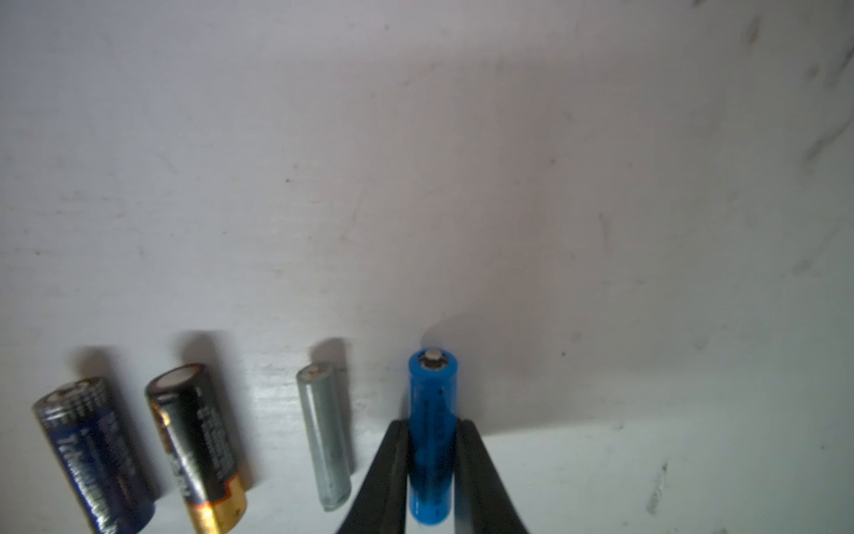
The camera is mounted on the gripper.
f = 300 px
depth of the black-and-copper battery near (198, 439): 83 millimeters
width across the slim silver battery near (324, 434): 11 millimeters
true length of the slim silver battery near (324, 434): 45 millimeters
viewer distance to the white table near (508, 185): 79 millimeters
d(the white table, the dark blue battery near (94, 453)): 136 millimeters
